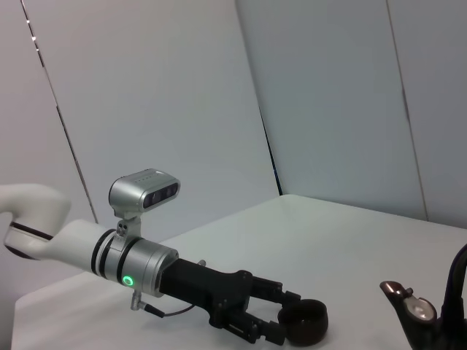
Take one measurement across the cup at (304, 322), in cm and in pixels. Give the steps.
Real size ≈ 4.6 cm
Endpoints: (283, 326), (327, 319)
Apparent size = √((327 - 283)² + (326 - 319)²) = 45 px
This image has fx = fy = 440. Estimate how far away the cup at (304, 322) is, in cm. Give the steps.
Depth = focal length × real size / apparent size = 440 × 4.6 / 45 = 45.0 cm
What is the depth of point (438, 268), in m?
0.534
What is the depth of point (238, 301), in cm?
45.7
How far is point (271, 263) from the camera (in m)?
0.666
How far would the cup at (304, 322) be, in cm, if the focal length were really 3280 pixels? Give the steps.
Depth = focal length × real size / apparent size = 3280 × 4.6 / 45 = 335.3 cm
